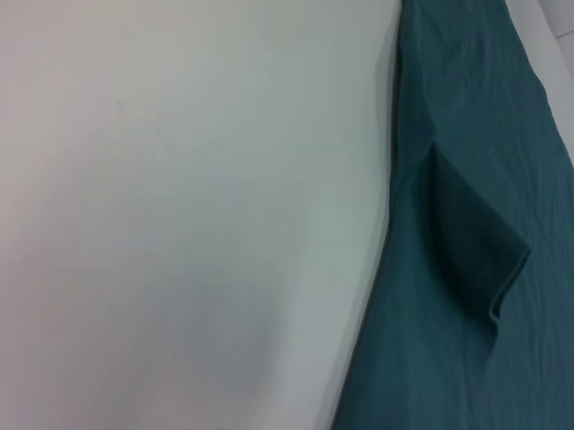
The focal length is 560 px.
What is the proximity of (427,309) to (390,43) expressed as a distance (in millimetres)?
175

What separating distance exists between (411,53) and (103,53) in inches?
10.19

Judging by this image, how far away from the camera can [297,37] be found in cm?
27.3

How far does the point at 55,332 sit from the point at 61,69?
73mm

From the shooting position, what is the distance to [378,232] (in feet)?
0.963

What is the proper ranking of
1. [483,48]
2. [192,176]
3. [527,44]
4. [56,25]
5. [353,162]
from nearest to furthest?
1. [56,25]
2. [192,176]
3. [353,162]
4. [483,48]
5. [527,44]

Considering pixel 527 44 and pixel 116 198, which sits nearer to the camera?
pixel 116 198

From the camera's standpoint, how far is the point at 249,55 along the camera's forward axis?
237 millimetres

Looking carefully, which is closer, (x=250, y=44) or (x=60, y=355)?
(x=60, y=355)

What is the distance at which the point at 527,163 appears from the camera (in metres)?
0.593

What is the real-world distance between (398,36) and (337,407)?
0.261 meters

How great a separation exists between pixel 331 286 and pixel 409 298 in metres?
0.071

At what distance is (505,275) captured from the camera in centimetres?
32.8

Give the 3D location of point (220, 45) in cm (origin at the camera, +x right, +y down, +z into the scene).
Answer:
(-2.6, -6.6, 22.1)

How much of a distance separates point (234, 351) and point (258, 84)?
112 millimetres

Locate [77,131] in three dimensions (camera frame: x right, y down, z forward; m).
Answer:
(-0.058, -0.023, 0.158)

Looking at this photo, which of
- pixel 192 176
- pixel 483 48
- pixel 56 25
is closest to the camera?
pixel 56 25

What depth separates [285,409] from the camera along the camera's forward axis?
201 millimetres

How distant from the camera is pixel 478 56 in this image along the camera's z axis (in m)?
0.534

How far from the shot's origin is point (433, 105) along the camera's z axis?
401mm

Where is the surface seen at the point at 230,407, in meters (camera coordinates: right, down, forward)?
(-0.018, 0.061, 0.180)

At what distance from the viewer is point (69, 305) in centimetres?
14.3

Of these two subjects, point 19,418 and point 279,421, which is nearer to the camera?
point 19,418
